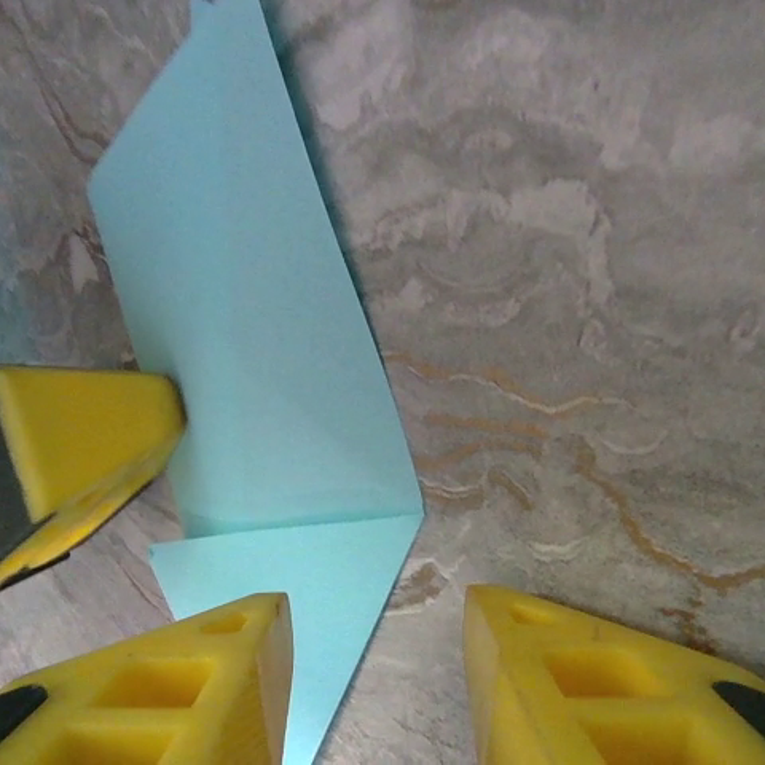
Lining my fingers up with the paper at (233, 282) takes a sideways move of 3.1cm left.
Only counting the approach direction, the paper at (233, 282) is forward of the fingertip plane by 6.2cm.
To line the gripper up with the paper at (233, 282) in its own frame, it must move 3.4cm up.
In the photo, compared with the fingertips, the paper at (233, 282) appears higher.
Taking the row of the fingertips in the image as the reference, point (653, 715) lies below it.
